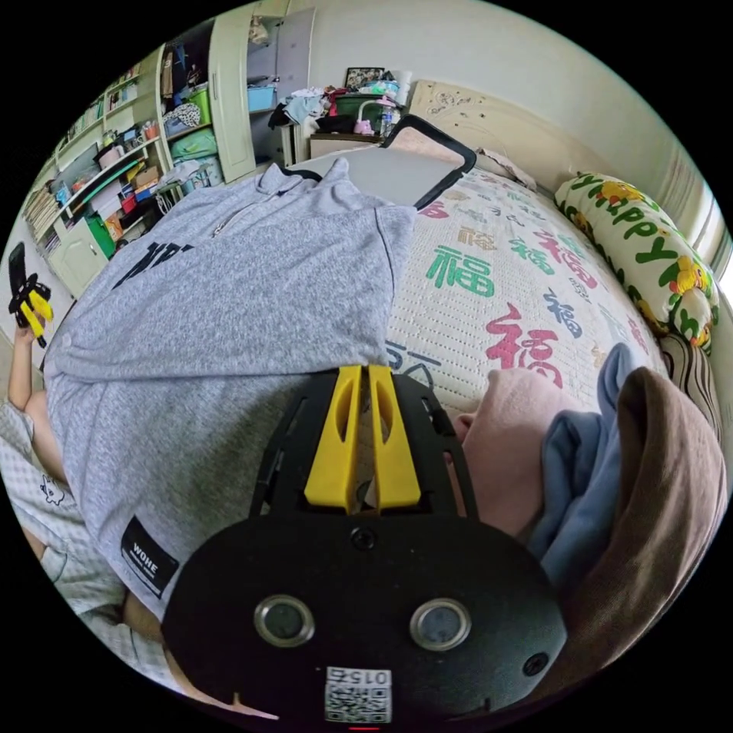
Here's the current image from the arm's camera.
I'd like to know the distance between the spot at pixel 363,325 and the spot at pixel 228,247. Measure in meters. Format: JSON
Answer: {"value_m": 0.249}
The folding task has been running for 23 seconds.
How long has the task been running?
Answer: The task has been running for 23 seconds.
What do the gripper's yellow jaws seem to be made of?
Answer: Yellow plastic
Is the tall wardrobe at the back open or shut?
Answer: Open
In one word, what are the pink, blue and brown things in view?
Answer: Clothes
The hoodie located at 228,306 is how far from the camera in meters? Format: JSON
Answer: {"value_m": 0.203}
